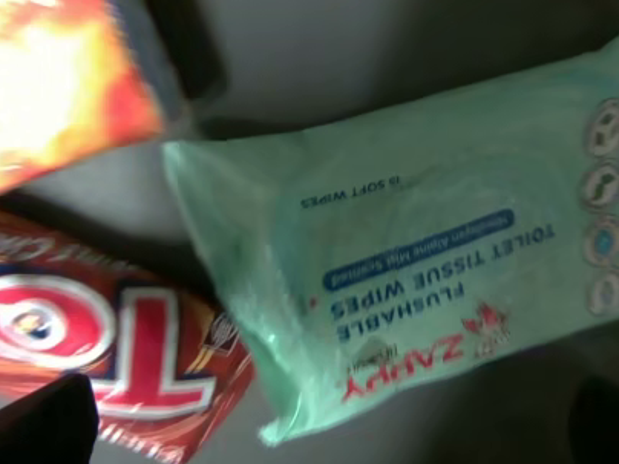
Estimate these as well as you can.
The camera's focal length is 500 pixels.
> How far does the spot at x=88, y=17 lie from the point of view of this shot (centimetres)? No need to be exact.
9
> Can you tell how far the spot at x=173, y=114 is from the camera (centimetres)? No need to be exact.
10
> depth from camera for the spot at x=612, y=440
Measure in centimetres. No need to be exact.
8
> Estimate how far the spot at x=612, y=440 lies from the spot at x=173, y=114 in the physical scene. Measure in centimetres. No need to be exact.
10
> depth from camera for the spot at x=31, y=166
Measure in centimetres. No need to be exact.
10
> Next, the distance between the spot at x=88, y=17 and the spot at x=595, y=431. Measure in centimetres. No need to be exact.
12
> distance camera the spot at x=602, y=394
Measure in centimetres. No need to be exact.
8
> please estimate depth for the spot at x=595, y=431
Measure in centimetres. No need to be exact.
8
